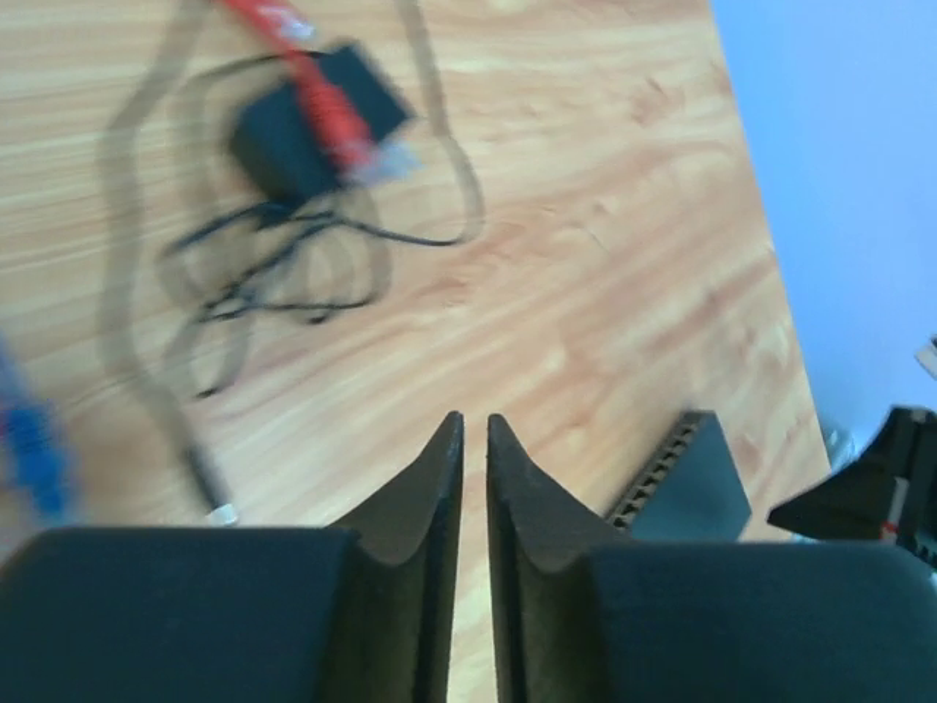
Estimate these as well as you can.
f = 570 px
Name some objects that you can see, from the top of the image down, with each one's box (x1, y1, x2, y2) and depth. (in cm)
black cable: [100, 0, 483, 523], 23.8 cm
blue plastic object: [0, 341, 73, 524], 18.9 cm

